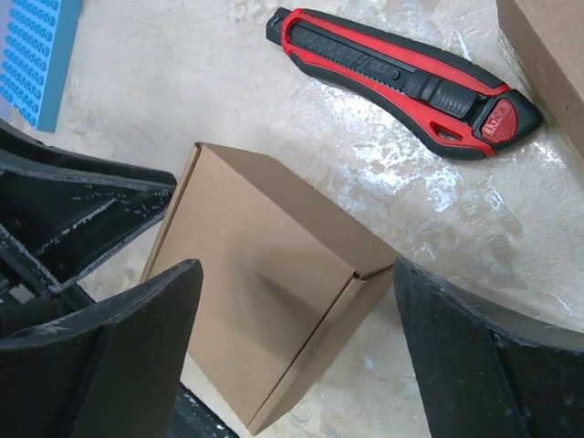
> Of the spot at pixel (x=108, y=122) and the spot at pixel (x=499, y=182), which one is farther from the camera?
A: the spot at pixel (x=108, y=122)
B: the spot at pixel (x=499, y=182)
A
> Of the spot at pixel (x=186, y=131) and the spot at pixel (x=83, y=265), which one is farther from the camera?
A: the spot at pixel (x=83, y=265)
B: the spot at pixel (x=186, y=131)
B
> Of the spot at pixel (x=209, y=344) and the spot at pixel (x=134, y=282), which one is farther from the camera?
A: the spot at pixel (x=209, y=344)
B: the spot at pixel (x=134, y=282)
B
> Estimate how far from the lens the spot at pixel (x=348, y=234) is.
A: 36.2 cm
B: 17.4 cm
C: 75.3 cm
B
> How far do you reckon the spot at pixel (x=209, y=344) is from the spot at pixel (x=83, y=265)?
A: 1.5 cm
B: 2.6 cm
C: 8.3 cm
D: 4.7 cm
C
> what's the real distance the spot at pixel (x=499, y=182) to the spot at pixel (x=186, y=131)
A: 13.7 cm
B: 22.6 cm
B
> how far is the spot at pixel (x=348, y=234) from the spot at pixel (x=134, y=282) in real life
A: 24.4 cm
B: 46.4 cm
A
